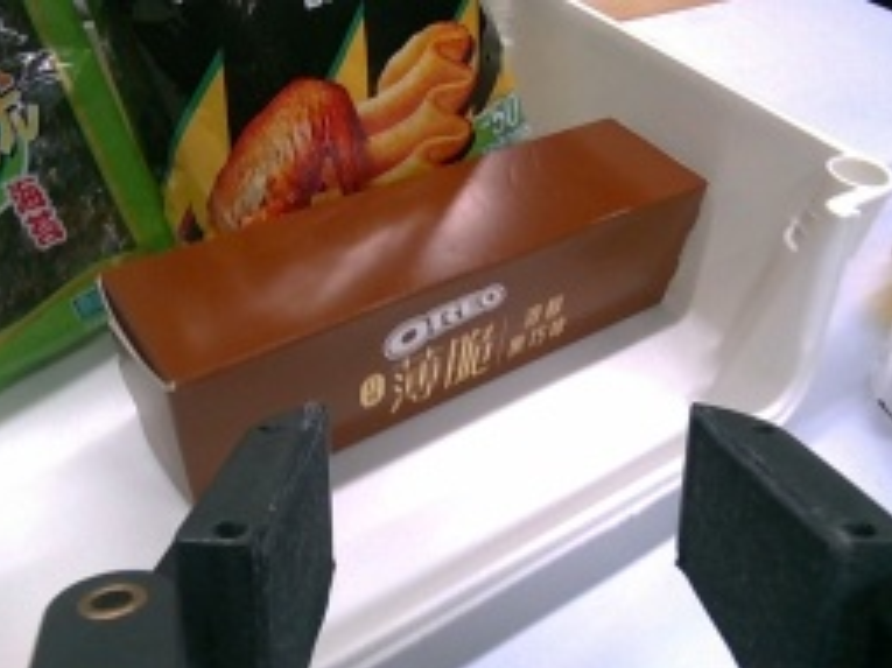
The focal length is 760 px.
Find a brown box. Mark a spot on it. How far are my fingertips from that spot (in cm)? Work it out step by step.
Where the fingertips would meet: at (496, 470), depth ≈ 11.4 cm
Brown box: at (365, 306), depth ≈ 19.4 cm
Forward = object depth − fingertip depth = 19.4 − 11.4 = 8.0 cm
Right of the fingertips ≈ -2.7 cm
Down from the fingertips ≈ -3.7 cm
Straight-line distance = √(forward² + right² + down²) = √(8.0² + (-2.7)² + (-3.7)²) = 9.2 cm
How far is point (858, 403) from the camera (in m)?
0.259
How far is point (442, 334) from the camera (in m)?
0.217
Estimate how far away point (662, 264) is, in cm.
26.7
